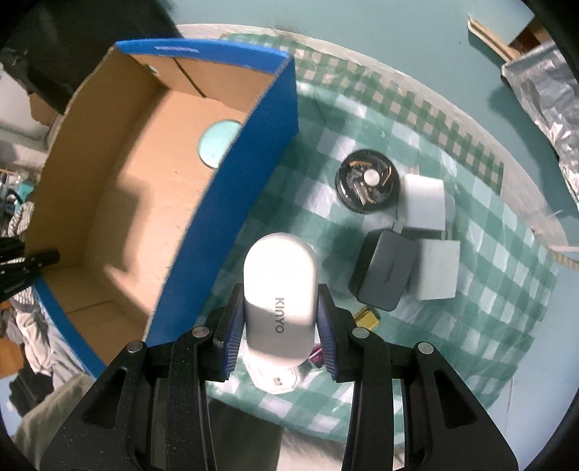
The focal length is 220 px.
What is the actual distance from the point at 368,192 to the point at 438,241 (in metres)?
0.083

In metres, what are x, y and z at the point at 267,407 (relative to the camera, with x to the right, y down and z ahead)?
(-0.016, 0.207, 0.210)

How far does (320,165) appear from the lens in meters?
0.211

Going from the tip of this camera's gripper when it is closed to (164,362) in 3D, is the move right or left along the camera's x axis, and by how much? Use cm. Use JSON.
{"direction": "left", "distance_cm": 4.3}

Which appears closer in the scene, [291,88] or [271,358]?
[271,358]

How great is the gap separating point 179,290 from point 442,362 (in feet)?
0.492

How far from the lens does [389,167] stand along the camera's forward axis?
17.9 cm

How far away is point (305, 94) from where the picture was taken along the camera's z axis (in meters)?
0.213

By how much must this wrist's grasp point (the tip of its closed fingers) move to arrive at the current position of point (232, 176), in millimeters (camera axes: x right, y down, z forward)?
(-31, -73, 5)

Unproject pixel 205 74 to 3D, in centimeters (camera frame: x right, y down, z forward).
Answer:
(-7.2, -15.3, 16.5)

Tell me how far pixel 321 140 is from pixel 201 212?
15.2 centimetres

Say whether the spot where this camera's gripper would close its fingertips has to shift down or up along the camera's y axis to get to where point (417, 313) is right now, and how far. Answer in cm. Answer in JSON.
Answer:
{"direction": "down", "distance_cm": 4.8}

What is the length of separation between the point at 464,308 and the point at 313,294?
0.233m

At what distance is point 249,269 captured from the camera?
102 mm

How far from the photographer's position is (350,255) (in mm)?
207

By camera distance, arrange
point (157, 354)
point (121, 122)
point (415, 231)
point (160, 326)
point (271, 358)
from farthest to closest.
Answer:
point (121, 122)
point (415, 231)
point (160, 326)
point (271, 358)
point (157, 354)

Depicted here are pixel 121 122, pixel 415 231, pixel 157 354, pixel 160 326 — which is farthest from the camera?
pixel 121 122

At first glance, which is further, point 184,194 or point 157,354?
point 184,194

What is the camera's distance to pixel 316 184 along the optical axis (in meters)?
0.212

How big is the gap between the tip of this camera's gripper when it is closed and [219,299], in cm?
11.4

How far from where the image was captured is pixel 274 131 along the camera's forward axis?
0.525 ft

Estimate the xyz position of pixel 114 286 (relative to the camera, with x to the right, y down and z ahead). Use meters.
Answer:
(-0.223, 0.068, 0.233)

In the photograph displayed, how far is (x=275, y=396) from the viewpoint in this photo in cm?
21.0

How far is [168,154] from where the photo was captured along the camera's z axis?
227 mm

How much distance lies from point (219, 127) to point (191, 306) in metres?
0.152

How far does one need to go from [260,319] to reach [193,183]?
0.177m

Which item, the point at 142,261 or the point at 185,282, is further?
the point at 142,261
